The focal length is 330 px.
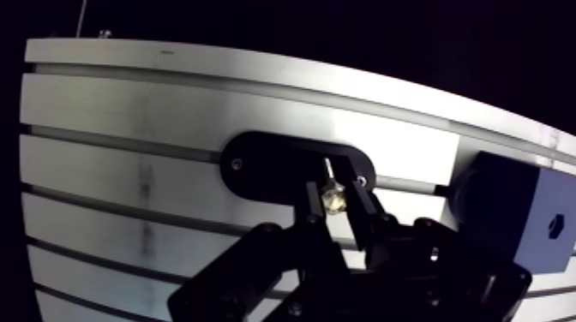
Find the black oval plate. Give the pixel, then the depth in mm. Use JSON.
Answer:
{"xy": [256, 163], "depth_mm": 207}

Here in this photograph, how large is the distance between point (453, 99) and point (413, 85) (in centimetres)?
3.5

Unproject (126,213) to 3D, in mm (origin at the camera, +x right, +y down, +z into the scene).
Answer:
(-112, 37, 228)

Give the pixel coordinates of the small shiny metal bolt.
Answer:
(332, 200)

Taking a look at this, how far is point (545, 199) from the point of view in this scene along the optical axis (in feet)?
0.523

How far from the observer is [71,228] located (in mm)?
226

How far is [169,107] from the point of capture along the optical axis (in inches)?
8.33

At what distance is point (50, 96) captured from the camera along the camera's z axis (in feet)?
0.675

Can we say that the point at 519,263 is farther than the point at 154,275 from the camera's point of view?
No

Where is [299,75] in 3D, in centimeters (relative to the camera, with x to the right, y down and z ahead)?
(1.6, -5.8, 21.1)

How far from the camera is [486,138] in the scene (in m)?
0.227

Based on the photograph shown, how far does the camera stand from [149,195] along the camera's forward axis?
0.730 feet

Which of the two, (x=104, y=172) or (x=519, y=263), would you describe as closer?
(x=519, y=263)

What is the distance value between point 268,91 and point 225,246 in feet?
0.373

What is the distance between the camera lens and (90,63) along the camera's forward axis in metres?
0.203

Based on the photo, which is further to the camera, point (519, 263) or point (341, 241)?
point (341, 241)

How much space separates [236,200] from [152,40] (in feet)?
0.415

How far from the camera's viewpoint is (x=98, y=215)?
225mm

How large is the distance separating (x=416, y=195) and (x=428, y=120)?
57 mm
